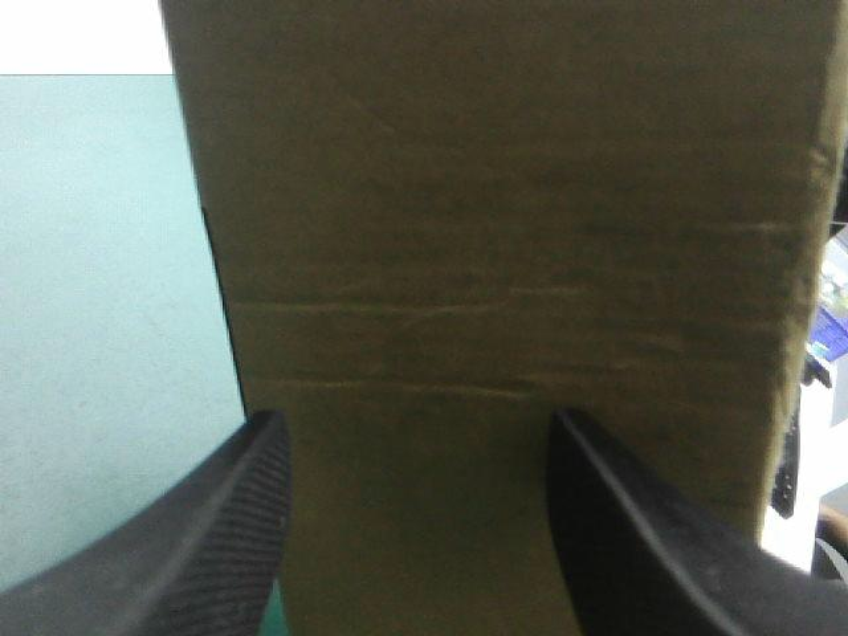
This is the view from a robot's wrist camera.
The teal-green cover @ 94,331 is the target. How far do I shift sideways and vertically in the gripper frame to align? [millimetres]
Left: 220 mm and down: 117 mm
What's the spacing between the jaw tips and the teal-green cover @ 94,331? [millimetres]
Approx. 399 mm
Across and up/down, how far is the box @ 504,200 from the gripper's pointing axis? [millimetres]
Right: 13 mm and up: 46 mm
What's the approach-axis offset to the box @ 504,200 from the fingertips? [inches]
Approx. 0.3 in
